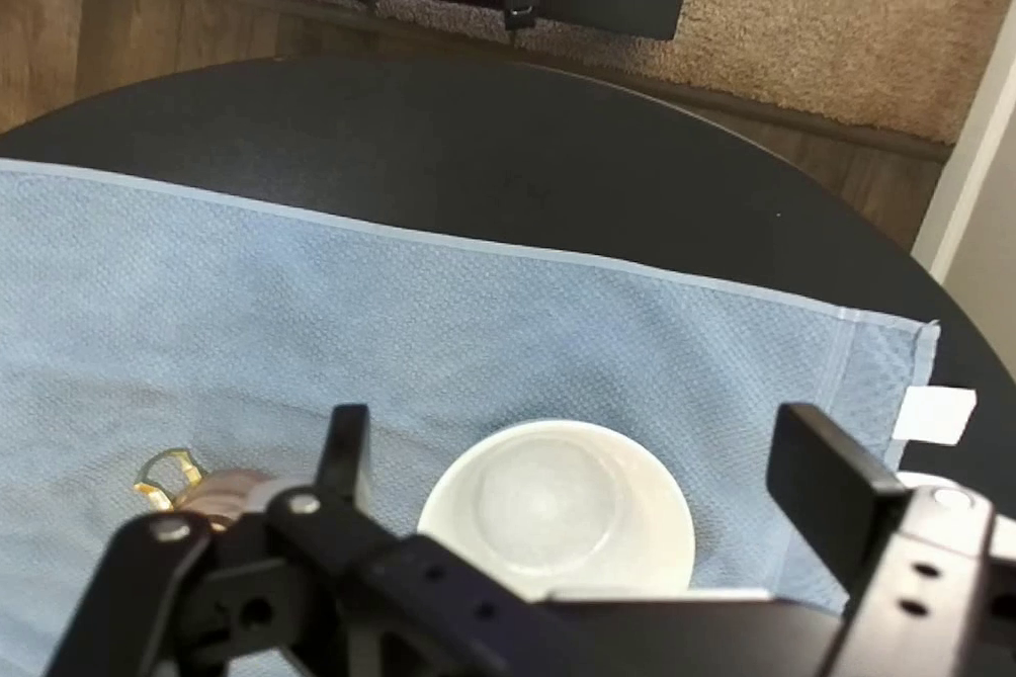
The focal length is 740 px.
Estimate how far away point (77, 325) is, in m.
0.48
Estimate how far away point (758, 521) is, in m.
0.49
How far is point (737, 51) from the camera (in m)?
1.12
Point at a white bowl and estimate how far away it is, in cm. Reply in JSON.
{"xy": [549, 506], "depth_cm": 48.2}
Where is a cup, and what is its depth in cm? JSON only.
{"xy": [230, 488], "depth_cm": 48.0}
